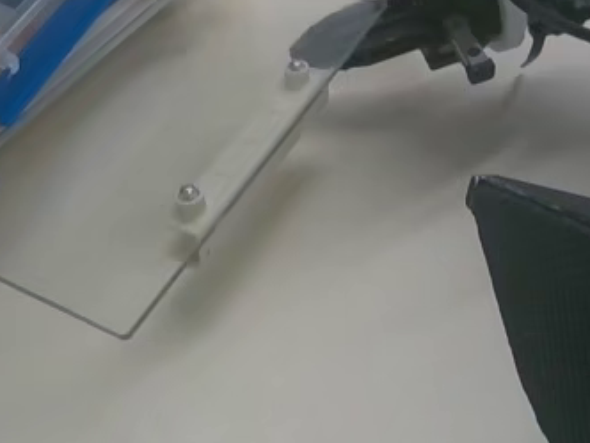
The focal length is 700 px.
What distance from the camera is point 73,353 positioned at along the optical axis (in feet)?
0.962

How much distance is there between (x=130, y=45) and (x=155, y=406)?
0.733ft

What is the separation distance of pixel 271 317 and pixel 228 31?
0.201 m

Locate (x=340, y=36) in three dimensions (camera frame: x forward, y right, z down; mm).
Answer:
(363, 23, -96)

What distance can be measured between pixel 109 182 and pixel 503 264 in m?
0.277

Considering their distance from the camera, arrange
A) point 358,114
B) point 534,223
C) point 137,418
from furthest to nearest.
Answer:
1. point 358,114
2. point 137,418
3. point 534,223

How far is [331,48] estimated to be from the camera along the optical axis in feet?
1.174

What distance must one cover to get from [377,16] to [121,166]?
0.155m

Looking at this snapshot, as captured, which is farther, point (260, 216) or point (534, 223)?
point (260, 216)

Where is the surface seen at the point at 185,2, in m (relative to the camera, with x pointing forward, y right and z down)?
(0.441, -0.071, -0.142)

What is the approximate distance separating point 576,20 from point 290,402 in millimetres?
245

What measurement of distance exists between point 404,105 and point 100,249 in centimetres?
18.9

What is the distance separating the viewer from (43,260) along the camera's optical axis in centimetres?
31.7

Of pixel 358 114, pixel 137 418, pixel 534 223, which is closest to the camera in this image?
pixel 534 223

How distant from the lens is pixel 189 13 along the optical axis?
0.435 meters

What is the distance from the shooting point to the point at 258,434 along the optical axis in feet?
0.931

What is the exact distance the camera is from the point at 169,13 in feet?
1.417

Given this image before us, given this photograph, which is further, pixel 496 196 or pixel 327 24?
pixel 327 24

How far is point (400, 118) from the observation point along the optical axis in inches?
15.64

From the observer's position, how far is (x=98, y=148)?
0.359m

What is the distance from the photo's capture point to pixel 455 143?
1.282ft

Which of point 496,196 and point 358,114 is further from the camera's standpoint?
point 358,114

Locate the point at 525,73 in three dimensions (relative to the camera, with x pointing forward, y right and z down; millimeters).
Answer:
(431, 134, -88)
